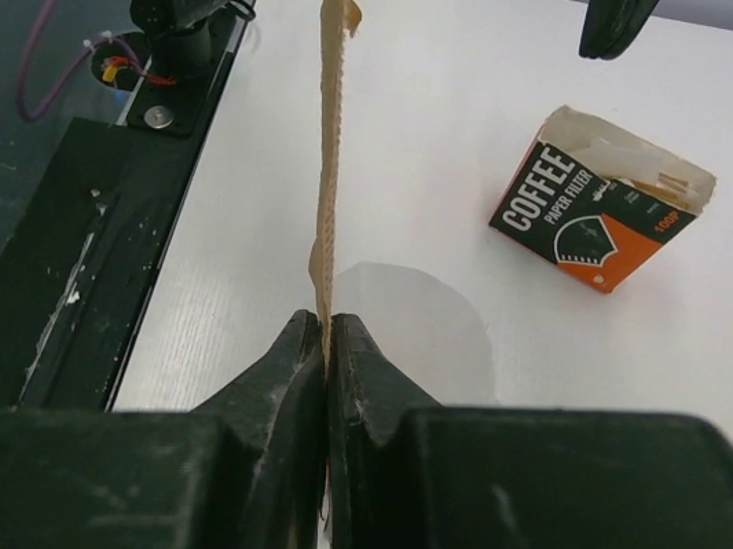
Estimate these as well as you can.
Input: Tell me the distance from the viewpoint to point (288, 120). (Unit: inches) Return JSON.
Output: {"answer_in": 22.7}
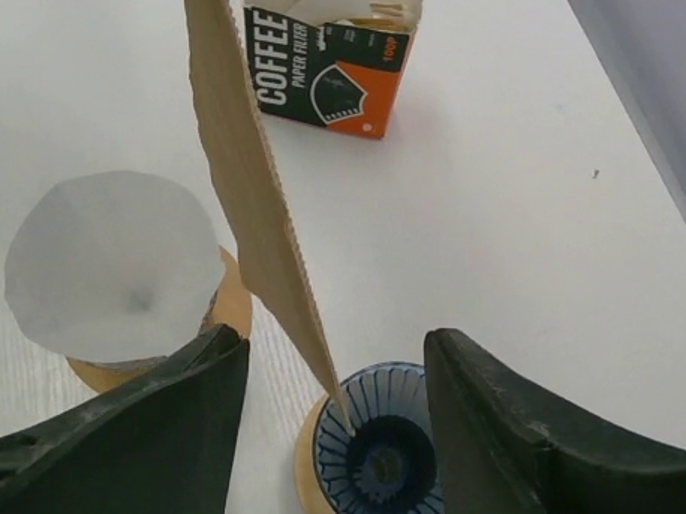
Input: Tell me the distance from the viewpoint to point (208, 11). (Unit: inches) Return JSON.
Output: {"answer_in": 4.8}
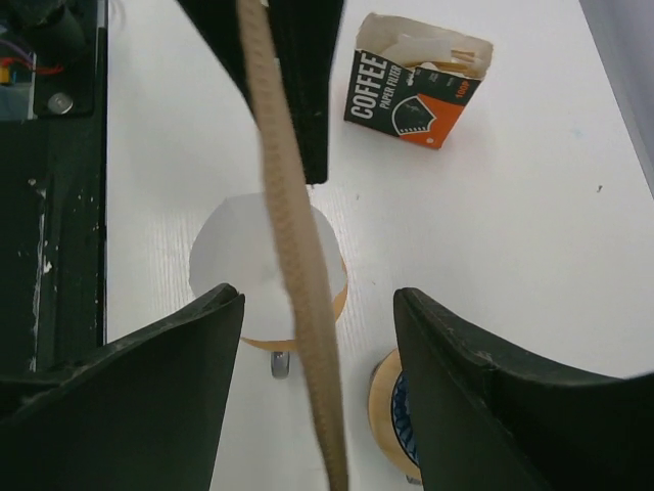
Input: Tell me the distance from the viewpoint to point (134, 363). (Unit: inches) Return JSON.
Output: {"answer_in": 2.9}
